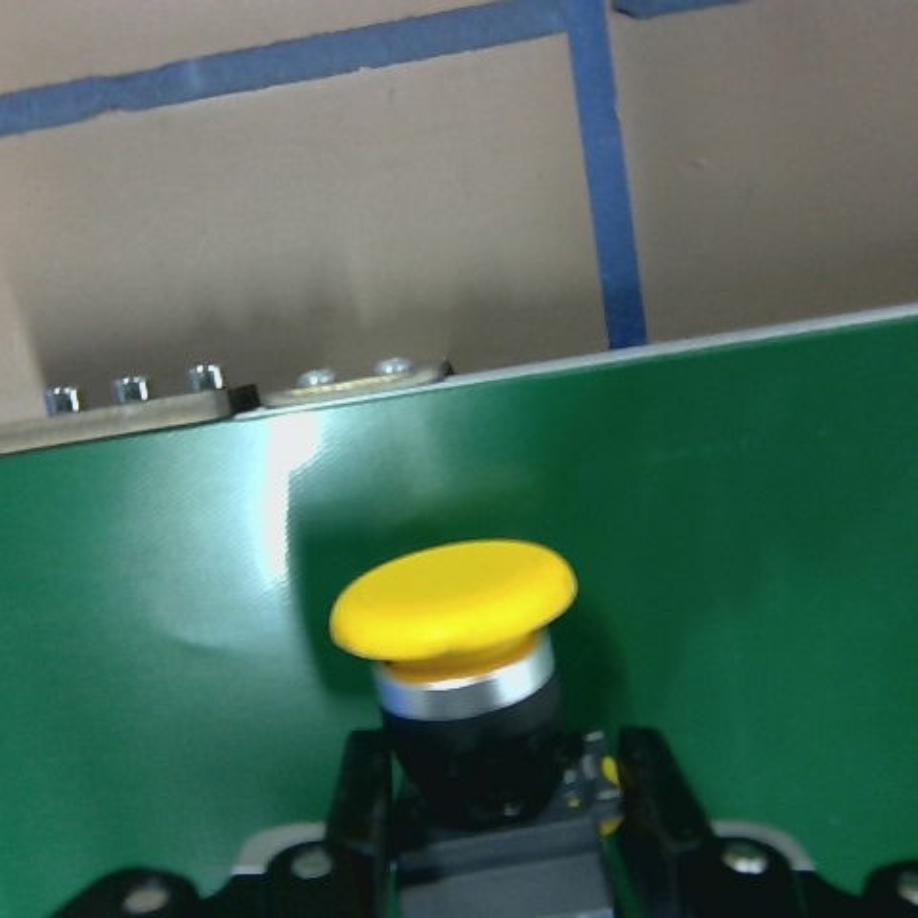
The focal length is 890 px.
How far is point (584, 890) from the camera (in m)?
0.133
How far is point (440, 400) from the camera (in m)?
0.166
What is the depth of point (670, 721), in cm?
17.6
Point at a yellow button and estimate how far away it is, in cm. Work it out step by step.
Position in the image: (463, 603)
Edge pixels: (333, 637), (574, 577)
Apparent span = sqrt((574 - 333)^2 + (637 - 577)^2) = 248 px
Real span: about 4.1 cm
Depth = focal length * real span / apparent span = 890 * 4.1 / 248 = 14.7 cm
